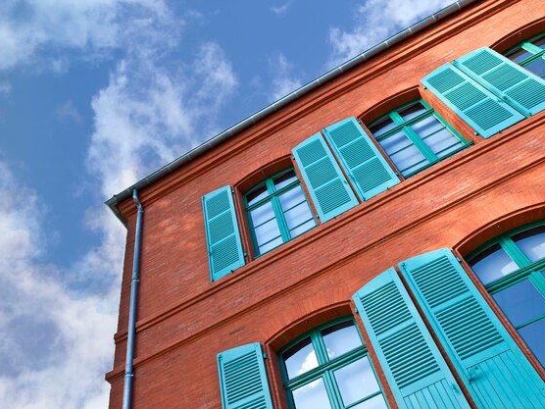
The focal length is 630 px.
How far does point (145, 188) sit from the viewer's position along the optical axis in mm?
10464

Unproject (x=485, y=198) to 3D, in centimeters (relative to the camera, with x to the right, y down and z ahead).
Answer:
(228, -6, 666)

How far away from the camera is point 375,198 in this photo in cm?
747

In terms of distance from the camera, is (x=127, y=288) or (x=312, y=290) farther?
(x=127, y=288)

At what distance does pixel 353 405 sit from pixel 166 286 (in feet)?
11.4

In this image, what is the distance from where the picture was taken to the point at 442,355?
17.9ft

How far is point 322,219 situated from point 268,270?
3.03 feet

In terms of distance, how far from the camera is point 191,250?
8.79m

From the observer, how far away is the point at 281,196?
9.06 metres

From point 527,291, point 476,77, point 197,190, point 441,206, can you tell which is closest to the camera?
point 527,291

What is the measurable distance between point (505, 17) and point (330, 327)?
5591 mm

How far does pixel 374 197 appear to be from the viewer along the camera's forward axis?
750 cm

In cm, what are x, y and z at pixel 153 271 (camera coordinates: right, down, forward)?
(-168, 94, 885)

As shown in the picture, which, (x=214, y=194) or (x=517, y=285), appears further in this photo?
(x=214, y=194)

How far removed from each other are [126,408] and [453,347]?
3.69 m

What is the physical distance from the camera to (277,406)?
6.12 meters

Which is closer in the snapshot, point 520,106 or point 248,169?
point 520,106

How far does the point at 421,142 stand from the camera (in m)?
8.32

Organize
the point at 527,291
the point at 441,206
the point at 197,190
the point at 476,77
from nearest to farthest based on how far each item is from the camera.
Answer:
1. the point at 527,291
2. the point at 441,206
3. the point at 476,77
4. the point at 197,190

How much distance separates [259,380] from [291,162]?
152 inches

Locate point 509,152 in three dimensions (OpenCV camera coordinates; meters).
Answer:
(2.66, -0.58, 6.98)

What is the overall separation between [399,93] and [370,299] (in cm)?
391

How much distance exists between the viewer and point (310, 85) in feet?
32.8
